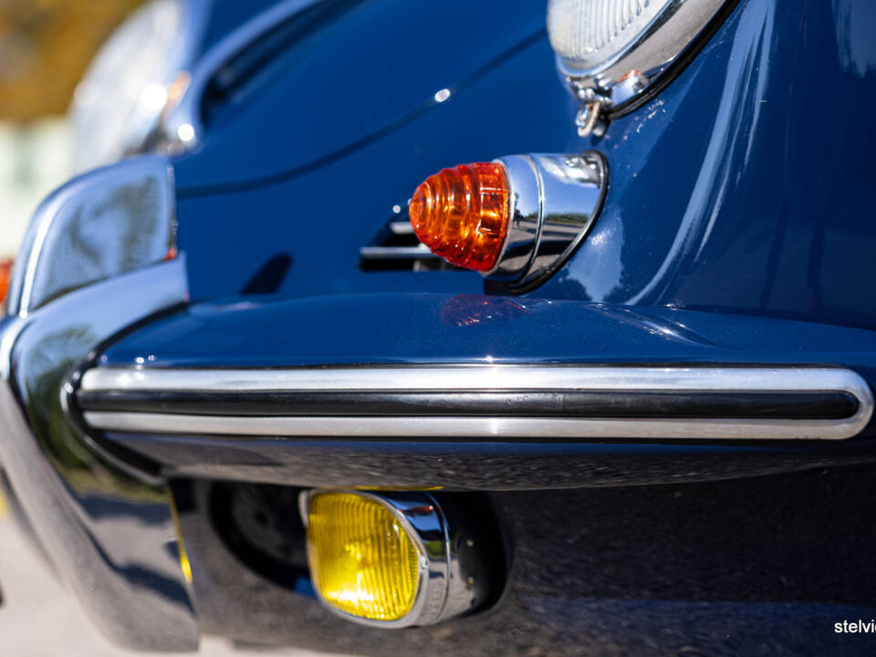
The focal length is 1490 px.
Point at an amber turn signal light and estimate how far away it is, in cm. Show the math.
Position in the image: (464, 214)
Edges: (461, 266), (466, 164)
Size in the image = √((466 − 461)² + (266 − 164)²) = 102 px
True size ≈ 6.3 cm
Distance = focal length × true size / size in the image = 1490 × 6.3 / 102 = 92.0 cm
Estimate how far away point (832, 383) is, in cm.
78.4
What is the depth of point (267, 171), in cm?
111.8
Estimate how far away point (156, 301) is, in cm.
103.0
